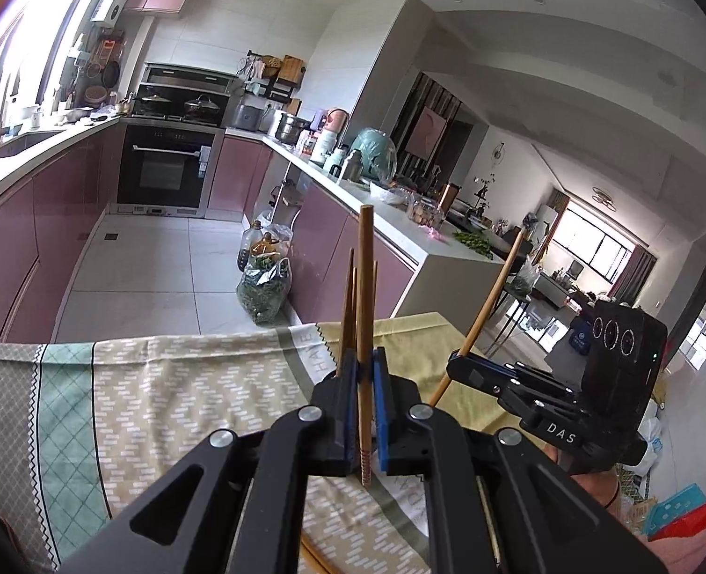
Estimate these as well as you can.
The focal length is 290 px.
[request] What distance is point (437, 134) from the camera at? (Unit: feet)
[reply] 11.3 feet.
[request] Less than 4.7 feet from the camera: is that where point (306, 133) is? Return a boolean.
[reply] False
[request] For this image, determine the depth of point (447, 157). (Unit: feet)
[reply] 13.0 feet.
